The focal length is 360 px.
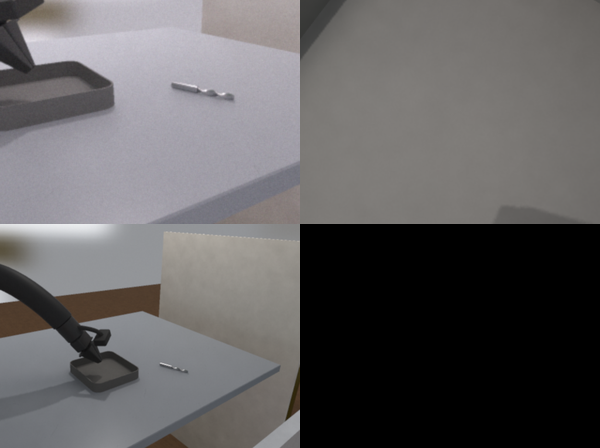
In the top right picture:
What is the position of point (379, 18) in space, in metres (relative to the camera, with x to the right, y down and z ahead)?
(-0.027, -0.036, 0.142)

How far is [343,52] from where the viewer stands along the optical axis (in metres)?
0.141

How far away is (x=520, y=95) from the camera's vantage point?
129 mm

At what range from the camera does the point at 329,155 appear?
13.3 cm

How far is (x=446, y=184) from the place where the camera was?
125mm

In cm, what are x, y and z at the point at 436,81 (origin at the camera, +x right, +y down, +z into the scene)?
(-0.5, -1.1, 13.4)

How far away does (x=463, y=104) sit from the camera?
13.0 centimetres

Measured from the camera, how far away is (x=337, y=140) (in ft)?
0.439

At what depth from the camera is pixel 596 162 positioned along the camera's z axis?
0.121 metres

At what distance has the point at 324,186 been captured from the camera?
0.130 metres

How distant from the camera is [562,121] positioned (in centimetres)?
12.5

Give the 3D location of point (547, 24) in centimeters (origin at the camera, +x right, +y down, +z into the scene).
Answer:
(3.3, -3.0, 13.3)
